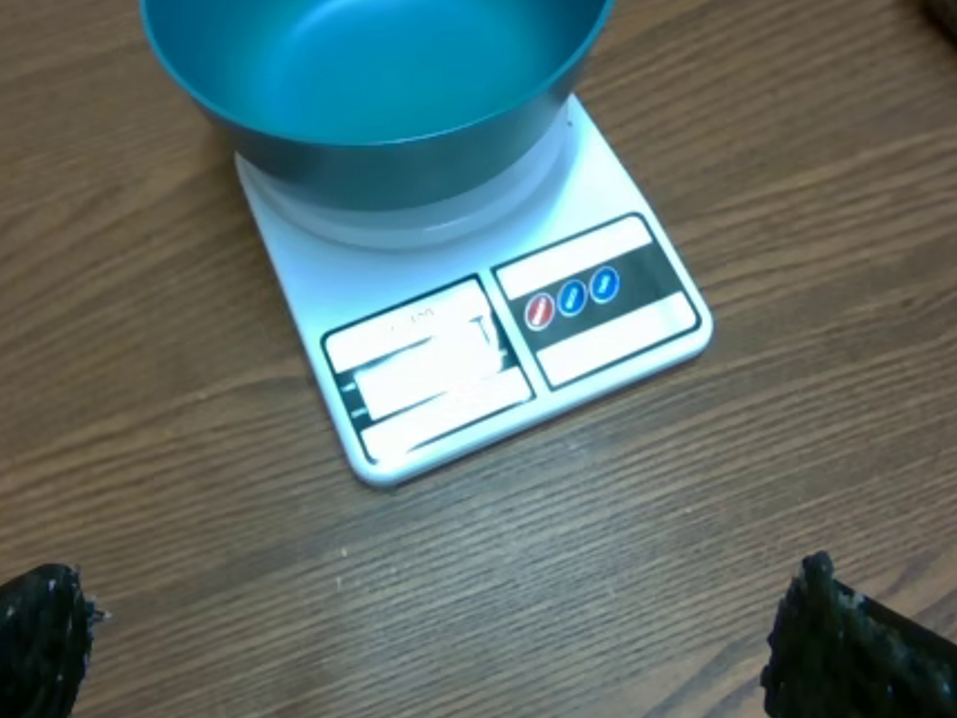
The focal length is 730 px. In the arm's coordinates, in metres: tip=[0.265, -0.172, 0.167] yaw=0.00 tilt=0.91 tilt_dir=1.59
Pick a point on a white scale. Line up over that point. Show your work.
White scale: pixel (497, 303)
Spot straight below the gripper: (453, 671)
Error right in the image ≈ 0.018 m
Error up in the image ≈ 0.132 m
Image right, in the arm's axes = (cos(yaw), sin(yaw)) = (cos(0.00), sin(0.00)) = (1.000, 0.000)
Image up, in the arm's axes = (-sin(yaw), cos(yaw)) = (0.000, 1.000)
Move = error right × image right + error up × image up = 0.018 × (1.000, 0.000) + 0.132 × (0.000, 1.000) = (0.018, 0.132) m
New position = tip + move = (0.265, -0.172) + (0.018, 0.132) = (0.283, -0.040) m
Distance to move = √(0.018² + 0.132²) = 0.133 m
Lined up before moving (within 0.02 m)? 0.133 ≥ 0.02, so no
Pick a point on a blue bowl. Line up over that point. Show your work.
Blue bowl: pixel (378, 61)
Spot straight below the gripper: (453, 671)
Error right in the image ≈ -0.031 m
Error up in the image ≈ 0.238 m
Image right, in the arm's axes = (cos(yaw), sin(yaw)) = (cos(0.00), sin(0.00)) = (1.000, 0.000)
Image up, in the arm's axes = (-sin(yaw), cos(yaw)) = (0.000, 1.000)
Move = error right × image right + error up × image up = -0.031 × (1.000, 0.000) + 0.238 × (0.000, 1.000) = (-0.031, 0.238) m
New position = tip + move = (0.265, -0.172) + (-0.031, 0.238) = (0.234, 0.066) m
Distance to move = √((-0.031)² + 0.238²) = 0.240 m
Lined up before moving (within 0.02 m)? 0.240 ≥ 0.02, so no
